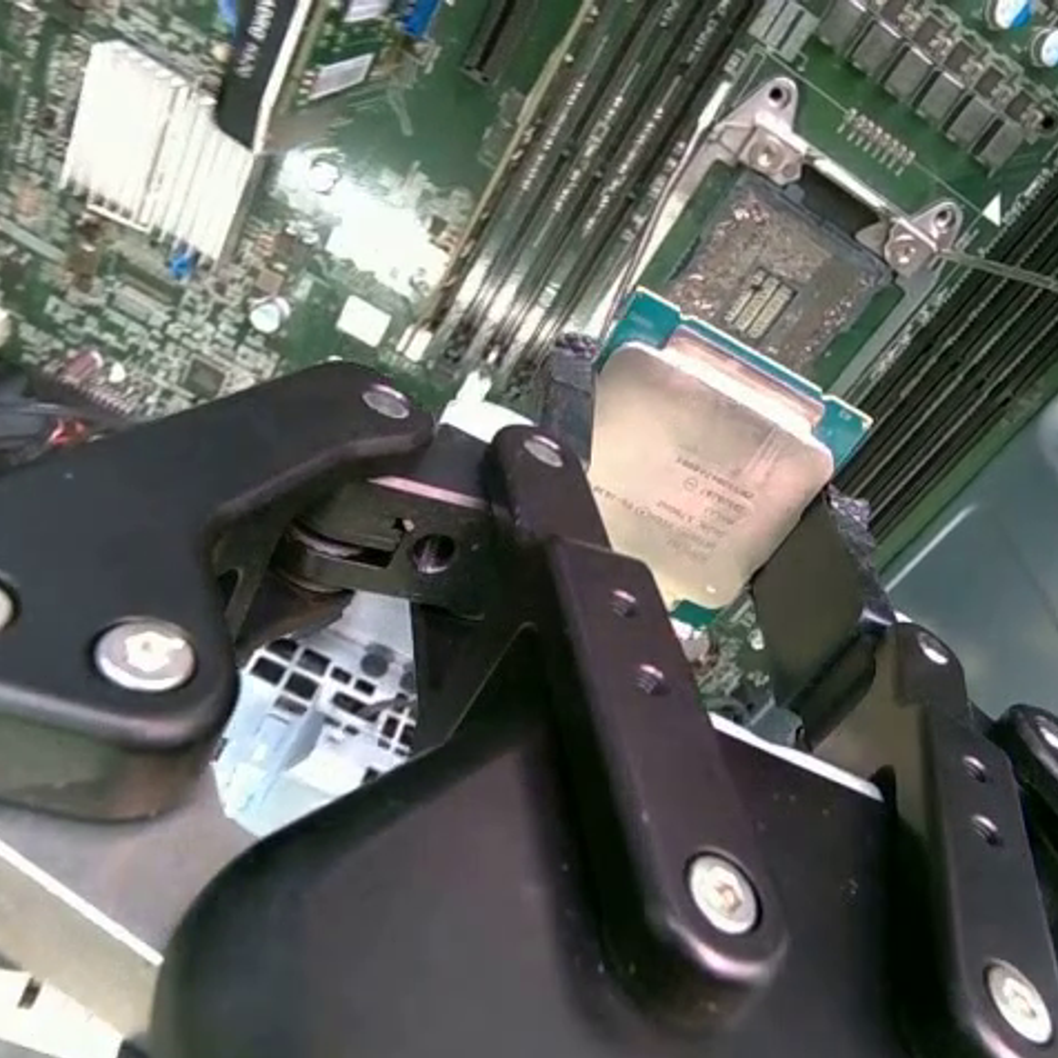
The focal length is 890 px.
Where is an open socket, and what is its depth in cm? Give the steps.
Location: (787, 247)
Opposite edges: (676, 171), (921, 297)
Span in the image = √((921 − 676)² + (297 − 171)²) = 276 px
Physical span ≈ 7.7 cm
Distance = focal length × physical span / span in the image = 890 × 7.7 / 276 = 24.8 cm
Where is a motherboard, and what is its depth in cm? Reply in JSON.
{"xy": [372, 247], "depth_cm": 25.1}
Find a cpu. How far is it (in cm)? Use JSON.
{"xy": [707, 474], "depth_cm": 14.7}
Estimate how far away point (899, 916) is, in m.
0.08
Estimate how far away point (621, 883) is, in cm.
6.1
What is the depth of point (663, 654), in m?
0.08
